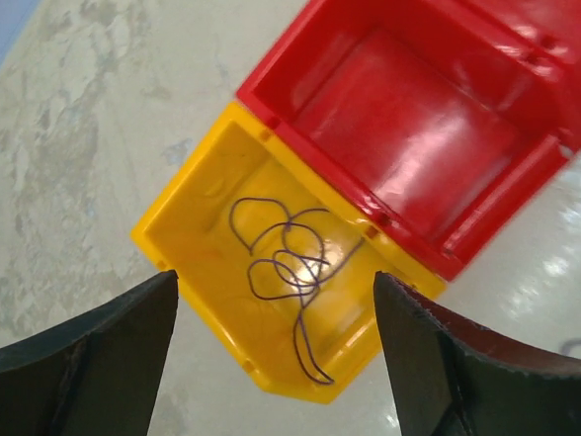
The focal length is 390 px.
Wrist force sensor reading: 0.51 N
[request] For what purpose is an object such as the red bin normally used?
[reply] It is normally used for storing and organizing small items.
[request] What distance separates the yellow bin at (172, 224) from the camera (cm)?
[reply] about 28.1 cm
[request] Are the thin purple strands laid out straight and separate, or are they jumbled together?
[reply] The thin purple strands are jumbled together.
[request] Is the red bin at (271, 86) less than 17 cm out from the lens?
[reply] no
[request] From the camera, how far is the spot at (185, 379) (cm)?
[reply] about 34.3 cm
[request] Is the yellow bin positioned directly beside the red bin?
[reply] Yes, the yellow bin is positioned directly beside the red bin.
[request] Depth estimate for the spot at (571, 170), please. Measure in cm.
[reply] about 25.3 cm
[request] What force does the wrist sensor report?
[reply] The wrist sensor reports a force of 0.51 N.
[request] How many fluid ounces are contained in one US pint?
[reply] 16 US fluid ounces
